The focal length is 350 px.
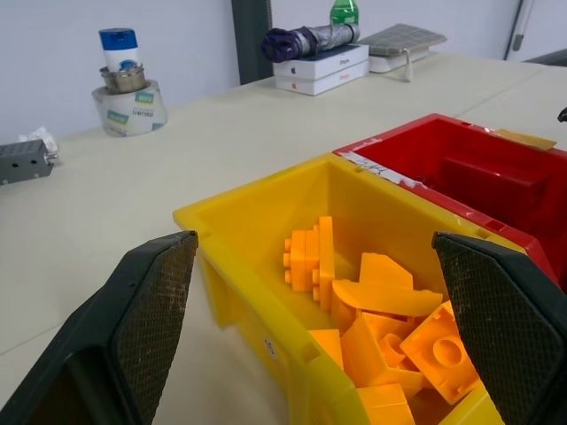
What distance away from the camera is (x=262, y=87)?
66.8 cm

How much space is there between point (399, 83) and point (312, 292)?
533 millimetres

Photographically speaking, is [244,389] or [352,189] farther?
[352,189]

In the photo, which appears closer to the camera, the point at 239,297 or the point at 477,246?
the point at 477,246

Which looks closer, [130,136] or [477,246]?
[477,246]

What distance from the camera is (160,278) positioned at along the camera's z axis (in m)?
0.075

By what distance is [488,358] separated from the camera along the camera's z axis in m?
0.075

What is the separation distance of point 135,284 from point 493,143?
0.280 metres

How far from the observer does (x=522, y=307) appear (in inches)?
2.54

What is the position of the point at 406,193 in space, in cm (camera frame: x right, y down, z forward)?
(7.1, -1.3, 20.3)

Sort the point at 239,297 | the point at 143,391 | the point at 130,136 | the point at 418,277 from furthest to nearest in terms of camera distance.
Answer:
the point at 130,136, the point at 418,277, the point at 239,297, the point at 143,391

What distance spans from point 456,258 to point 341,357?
96 millimetres

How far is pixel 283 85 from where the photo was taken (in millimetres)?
637

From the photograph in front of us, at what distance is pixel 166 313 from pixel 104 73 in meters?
0.508

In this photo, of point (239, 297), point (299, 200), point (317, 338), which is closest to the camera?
point (239, 297)

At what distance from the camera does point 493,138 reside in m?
0.263

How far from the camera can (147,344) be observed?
0.067 metres

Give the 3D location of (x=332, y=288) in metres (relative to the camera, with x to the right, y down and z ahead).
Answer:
(0.028, 0.042, 0.202)

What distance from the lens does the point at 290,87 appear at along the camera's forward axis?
2.060ft

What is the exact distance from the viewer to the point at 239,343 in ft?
0.685

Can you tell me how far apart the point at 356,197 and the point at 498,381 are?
165 millimetres

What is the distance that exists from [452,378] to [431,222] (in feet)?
0.254

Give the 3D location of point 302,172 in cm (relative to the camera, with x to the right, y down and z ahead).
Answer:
(1.3, -2.9, 23.5)
